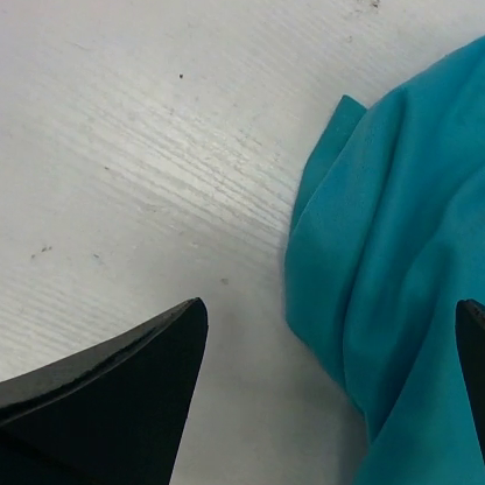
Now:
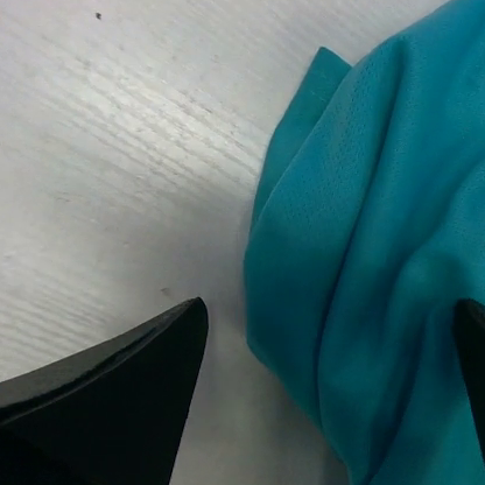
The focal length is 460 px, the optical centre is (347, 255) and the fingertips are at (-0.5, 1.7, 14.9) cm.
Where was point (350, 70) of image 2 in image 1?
[365, 112]
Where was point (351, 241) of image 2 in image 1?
[367, 242]
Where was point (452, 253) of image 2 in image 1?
[447, 251]
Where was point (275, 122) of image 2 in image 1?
[309, 152]
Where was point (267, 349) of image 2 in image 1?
[302, 328]
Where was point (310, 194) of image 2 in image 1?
[334, 208]
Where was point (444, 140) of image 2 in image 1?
[437, 162]
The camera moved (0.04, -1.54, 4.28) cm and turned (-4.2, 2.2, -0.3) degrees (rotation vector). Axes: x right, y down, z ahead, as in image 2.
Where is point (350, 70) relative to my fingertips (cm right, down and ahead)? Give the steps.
Same point in image 1: (365, 112)
Lens distortion: small
Without the rotation = (365, 112) rotated by (4.2, -2.2, 0.3) degrees = (348, 74)
Shift in y = 74 - 70 = 4 px, too small to triangulate
Depth by eye ≈ 15.0 cm
Right of the camera = (x - centre x) · depth / focal length = (350 - 347) · 15.0 / 460 = 0.1 cm
Down from the camera = (y - centre y) · depth / focal length = (70 - 255) · 15.0 / 460 = -6.0 cm
From the fingertips = (right, down, depth) - fingertips = (0.1, -6.0, 15.0) - (-0.5, 1.7, 14.9) = (0.6, -7.7, 0.1) cm
Is that point where the fingertips would close? no
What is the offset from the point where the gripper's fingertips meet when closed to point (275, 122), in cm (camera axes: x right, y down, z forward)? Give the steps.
Same point in image 1: (309, 152)
Lens distortion: small
Without the rotation = (309, 152) rotated by (4.2, -2.2, 0.3) degrees = (291, 115)
Shift in x = 291 - 275 = 16 px
Pixels from centre = 291 - 347 = -56 px
Depth = (focal length · move right - pixels from centre · move ahead) / shift = (460 · 0.04 - (-56) · 4.28) / 16 = (18.4 - (-239.68)) / 16 = 258.08 / 16 = 16.1 cm
Right of the camera = (x - centre x) · depth / focal length = (275 - 347) · 16.1 / 460 = -2.5 cm
Down from the camera = (y - centre y) · depth / focal length = (122 - 255) · 16.1 / 460 = -4.7 cm
From the fingertips = (right, down, depth) - fingertips = (-2.5, -4.7, 16.1) - (-0.5, 1.7, 14.9) = (-2.0, -6.4, 1.2) cm
Is that point where the fingertips would close? no
